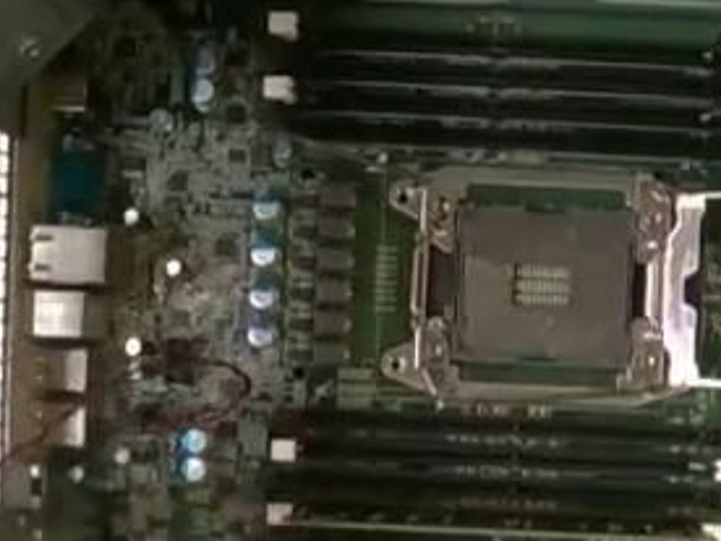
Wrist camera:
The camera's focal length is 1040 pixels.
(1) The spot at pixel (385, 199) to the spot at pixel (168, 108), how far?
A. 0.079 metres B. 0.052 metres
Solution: A
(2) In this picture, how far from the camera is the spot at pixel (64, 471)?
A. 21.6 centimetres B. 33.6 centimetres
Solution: B
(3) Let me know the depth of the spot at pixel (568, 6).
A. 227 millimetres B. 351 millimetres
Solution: B
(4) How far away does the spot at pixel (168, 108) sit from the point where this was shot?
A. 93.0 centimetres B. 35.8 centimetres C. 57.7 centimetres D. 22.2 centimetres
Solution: B
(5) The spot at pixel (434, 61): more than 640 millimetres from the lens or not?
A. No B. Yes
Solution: A
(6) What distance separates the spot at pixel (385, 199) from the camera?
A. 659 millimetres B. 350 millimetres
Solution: B
